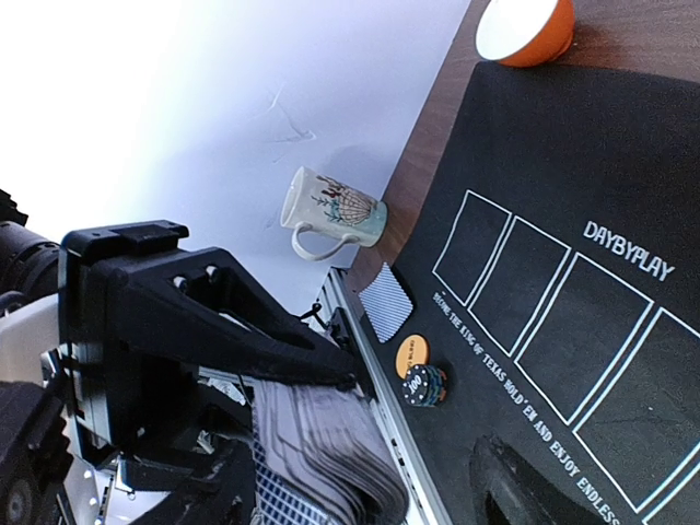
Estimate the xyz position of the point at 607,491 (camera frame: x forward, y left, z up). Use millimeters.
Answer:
(151, -147, -135)

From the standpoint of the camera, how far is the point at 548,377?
0.225 m

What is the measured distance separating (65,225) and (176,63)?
363mm

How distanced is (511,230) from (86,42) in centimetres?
66.4

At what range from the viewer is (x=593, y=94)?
23.5 cm

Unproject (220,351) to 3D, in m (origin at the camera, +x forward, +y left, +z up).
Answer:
(0.101, 0.039, -0.027)

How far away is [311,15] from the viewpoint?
49.5 cm

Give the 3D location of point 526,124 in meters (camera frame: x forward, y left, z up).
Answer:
(0.302, -0.158, 0.125)

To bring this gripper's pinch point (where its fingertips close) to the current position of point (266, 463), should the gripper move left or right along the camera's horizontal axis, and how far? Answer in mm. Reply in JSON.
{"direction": "left", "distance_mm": 24}

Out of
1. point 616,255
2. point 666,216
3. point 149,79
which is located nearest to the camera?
point 666,216

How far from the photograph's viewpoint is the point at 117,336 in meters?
0.095

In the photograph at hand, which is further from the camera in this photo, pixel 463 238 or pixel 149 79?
pixel 149 79

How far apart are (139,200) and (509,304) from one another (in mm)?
592

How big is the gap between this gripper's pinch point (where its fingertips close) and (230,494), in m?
0.037

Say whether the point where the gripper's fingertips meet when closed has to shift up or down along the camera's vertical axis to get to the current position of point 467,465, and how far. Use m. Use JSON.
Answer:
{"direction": "down", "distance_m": 0.112}

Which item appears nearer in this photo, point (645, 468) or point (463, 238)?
point (645, 468)

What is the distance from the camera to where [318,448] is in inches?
3.25

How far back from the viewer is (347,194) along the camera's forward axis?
1.709 ft

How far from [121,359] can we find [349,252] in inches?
22.82

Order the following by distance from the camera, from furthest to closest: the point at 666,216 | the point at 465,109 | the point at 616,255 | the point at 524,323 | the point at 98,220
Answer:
the point at 98,220 > the point at 465,109 > the point at 524,323 > the point at 616,255 > the point at 666,216

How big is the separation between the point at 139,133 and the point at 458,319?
554 mm

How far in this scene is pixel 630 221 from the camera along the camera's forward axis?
19.3 centimetres

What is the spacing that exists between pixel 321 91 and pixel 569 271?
476 mm

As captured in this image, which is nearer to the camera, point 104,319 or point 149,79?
point 104,319

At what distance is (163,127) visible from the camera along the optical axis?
52.4cm

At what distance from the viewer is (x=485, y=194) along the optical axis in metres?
0.340

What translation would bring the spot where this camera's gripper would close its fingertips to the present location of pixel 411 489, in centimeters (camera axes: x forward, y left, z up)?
(22.3, -5.4, -17.1)
